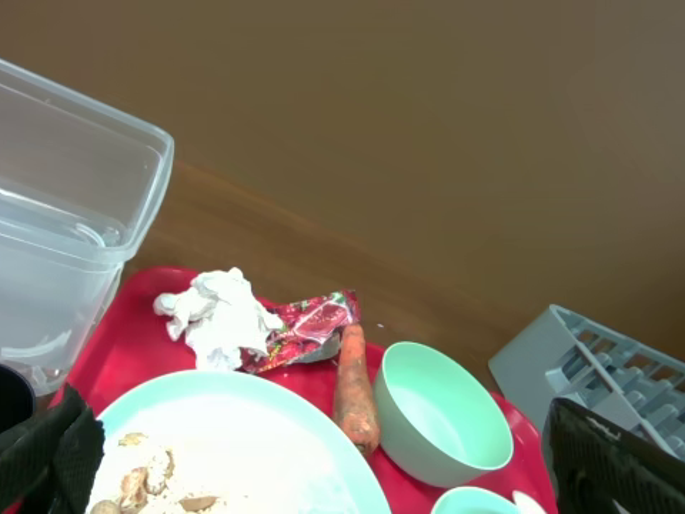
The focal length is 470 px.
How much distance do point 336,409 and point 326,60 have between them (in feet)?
1.292

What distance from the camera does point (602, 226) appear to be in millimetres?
685

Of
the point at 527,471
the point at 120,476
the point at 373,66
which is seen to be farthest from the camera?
the point at 373,66

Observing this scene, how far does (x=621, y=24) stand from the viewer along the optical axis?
54.7cm

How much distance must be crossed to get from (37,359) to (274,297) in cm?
21.9

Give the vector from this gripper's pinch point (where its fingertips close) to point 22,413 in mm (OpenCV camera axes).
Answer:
(-147, 40, 116)

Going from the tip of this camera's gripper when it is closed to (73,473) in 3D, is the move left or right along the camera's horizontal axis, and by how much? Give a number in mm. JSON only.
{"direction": "left", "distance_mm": 45}

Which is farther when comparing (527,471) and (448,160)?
(448,160)

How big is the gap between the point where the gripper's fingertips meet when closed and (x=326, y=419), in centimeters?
23.2

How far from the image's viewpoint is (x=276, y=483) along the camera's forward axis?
0.274 m

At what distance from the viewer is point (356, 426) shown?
0.318 m

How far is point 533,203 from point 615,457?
2.074 ft

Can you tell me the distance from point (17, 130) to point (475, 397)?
1.401ft

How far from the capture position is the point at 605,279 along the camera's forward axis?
0.736m

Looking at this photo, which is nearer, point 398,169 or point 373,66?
point 373,66

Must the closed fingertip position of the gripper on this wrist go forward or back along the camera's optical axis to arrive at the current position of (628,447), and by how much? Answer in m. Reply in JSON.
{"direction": "back", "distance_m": 0.023}

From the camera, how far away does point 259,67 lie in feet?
1.756

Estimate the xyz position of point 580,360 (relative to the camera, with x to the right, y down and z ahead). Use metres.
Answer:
(0.237, 0.104, 0.471)

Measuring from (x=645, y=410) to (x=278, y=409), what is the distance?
1.806 feet

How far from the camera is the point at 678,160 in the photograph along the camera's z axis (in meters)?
0.642

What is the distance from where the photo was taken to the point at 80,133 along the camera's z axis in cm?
34.4

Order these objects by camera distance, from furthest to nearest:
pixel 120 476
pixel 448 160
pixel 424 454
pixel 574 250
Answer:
pixel 574 250, pixel 448 160, pixel 424 454, pixel 120 476

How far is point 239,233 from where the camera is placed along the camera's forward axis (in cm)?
51.4

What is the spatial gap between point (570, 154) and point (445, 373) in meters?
0.380

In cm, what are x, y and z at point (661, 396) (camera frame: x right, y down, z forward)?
(42.2, 18.5, 62.7)

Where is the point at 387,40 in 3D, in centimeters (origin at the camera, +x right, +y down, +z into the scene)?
(5.1, -24.7, 53.1)

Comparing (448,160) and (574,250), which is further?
(574,250)
